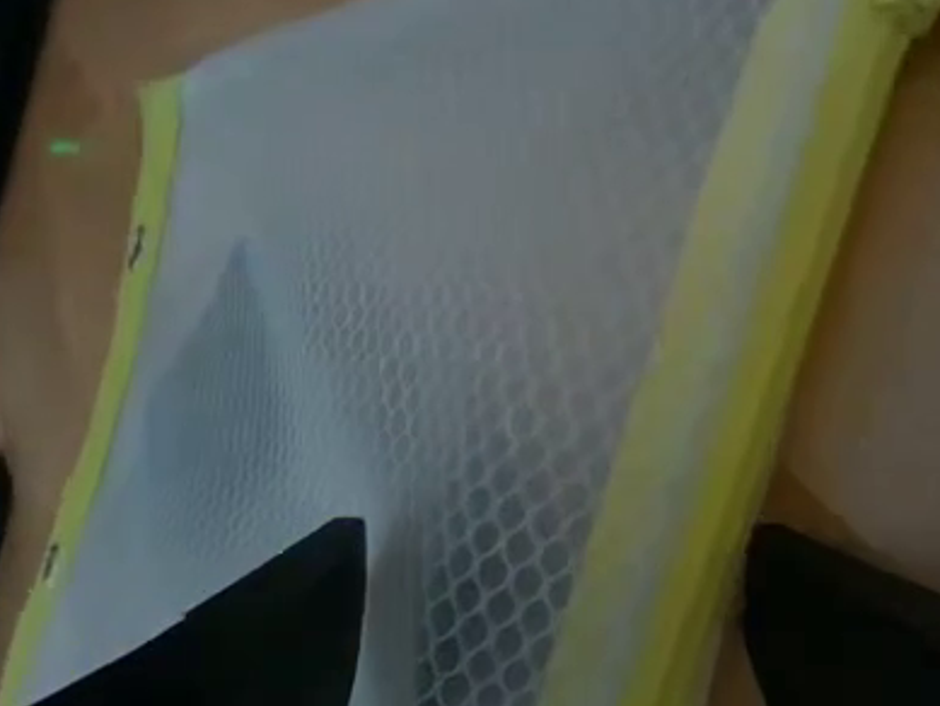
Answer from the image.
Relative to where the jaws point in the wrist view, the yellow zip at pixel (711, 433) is 0.020 m up.
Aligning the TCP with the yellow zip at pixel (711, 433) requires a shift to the right.
